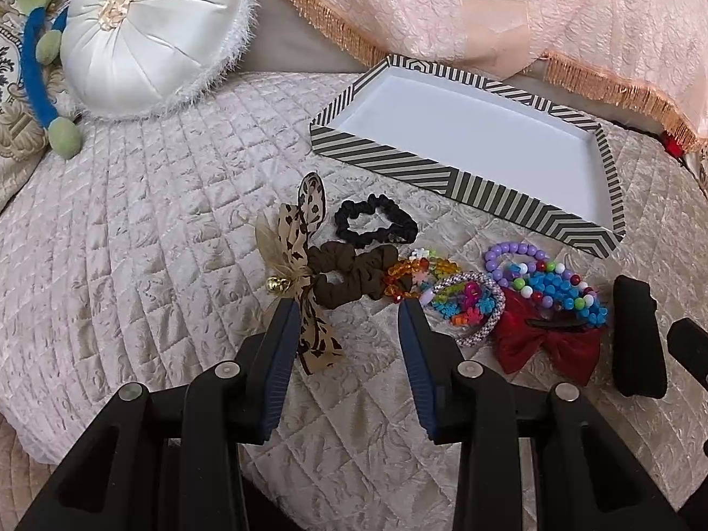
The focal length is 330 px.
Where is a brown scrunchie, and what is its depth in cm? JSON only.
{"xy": [363, 270], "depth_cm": 22.6}
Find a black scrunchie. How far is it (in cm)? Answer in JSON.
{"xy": [405, 228], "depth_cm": 27.1}
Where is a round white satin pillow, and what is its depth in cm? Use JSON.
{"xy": [160, 9], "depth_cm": 33.8}
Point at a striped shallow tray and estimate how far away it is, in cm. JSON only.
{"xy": [450, 182], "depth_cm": 28.8}
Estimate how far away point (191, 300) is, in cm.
23.2
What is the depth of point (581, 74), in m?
0.392
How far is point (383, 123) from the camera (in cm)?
38.1
